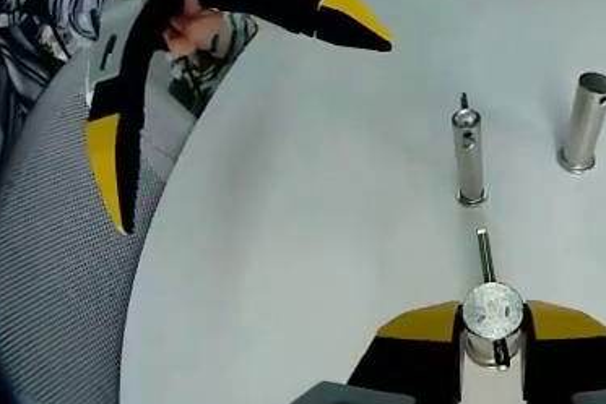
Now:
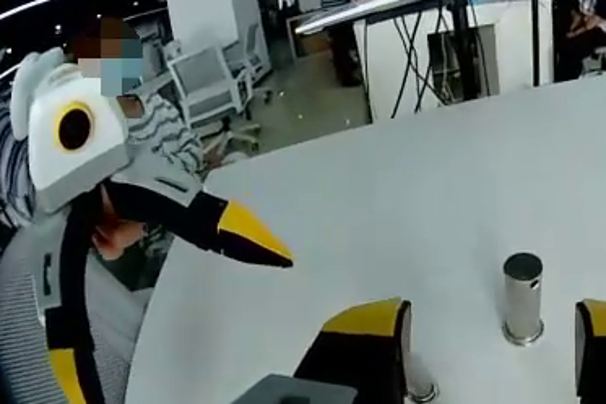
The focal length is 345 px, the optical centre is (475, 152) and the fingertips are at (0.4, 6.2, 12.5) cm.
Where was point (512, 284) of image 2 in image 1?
[584, 97]
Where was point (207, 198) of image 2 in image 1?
out of view
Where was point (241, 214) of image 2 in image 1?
out of view
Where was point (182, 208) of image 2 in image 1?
out of view
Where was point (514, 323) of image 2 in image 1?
[570, 149]
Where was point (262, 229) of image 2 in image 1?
[366, 11]
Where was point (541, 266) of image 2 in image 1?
out of view
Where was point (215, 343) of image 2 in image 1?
[270, 151]
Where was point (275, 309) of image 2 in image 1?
[341, 117]
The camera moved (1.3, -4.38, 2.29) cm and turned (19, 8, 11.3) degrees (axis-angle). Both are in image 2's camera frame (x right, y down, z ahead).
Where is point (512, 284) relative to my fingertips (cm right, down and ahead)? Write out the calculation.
In image 1: (584, 97)
Lens distortion: too large to triangulate
Estimated depth ≈ 15.9 cm
Right of the camera ≈ 1.8 cm
Down from the camera ≈ 6.5 cm
From the fingertips = (right, down, depth) − fingertips = (1.8, 6.5, 15.9) − (0.4, 6.2, 12.5) = (1.4, 0.3, 3.4) cm
Between the fingers? no
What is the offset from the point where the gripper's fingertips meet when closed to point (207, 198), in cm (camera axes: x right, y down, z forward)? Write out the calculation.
In image 1: out of view, so can't triangulate
Estimated depth ≈ 15.1 cm
Right of the camera ≈ -15.3 cm
Down from the camera ≈ 2.6 cm
From the fingertips = (right, down, depth) − fingertips = (-15.3, 2.6, 15.1) − (0.4, 6.2, 12.5) = (-15.7, -3.6, 2.6) cm
Between the fingers? no
